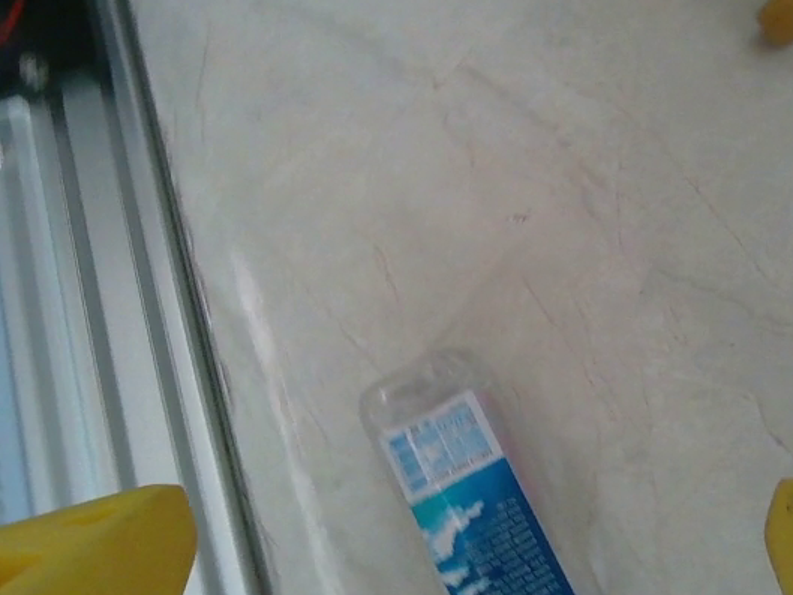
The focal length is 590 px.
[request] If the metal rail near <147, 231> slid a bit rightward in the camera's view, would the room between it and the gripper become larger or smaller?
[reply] Smaller.
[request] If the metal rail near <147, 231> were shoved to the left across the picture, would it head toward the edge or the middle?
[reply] The edge.
